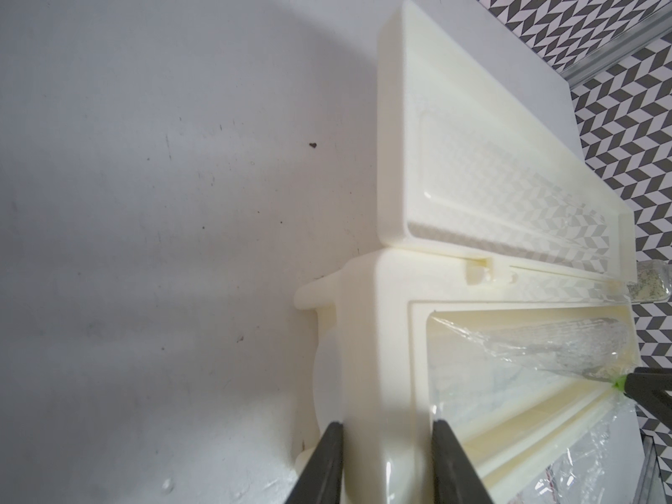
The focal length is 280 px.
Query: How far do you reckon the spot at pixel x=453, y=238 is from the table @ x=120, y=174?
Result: About 13.5 cm
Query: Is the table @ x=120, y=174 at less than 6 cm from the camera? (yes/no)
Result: No
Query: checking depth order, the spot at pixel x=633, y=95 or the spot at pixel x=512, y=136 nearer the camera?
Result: The spot at pixel x=512, y=136
